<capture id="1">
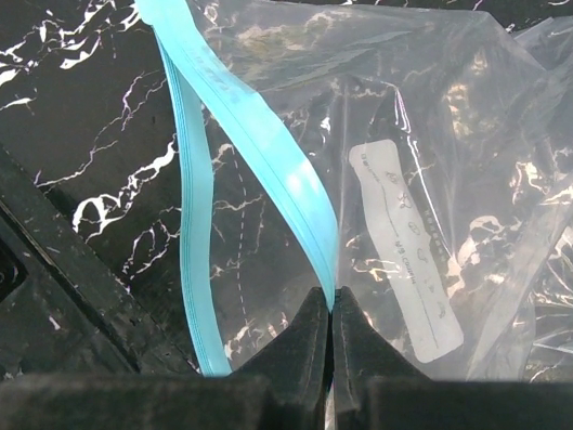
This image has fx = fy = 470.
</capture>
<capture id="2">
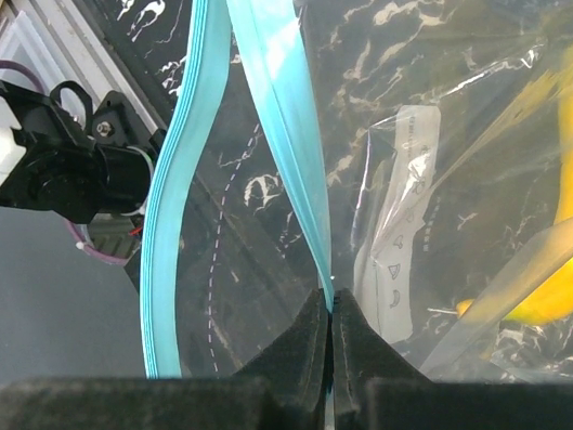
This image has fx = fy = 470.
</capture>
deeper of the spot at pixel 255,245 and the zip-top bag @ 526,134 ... spot at pixel 255,245
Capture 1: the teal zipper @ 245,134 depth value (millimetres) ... 118
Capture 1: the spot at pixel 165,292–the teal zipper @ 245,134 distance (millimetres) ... 233
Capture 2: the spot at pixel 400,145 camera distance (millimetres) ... 331
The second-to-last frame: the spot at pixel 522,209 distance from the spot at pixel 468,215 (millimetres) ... 36
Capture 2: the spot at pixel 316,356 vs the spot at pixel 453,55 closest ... spot at pixel 316,356
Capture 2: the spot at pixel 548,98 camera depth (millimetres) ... 279
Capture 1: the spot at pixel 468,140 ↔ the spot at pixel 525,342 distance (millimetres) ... 138
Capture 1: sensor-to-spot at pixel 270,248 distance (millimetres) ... 322
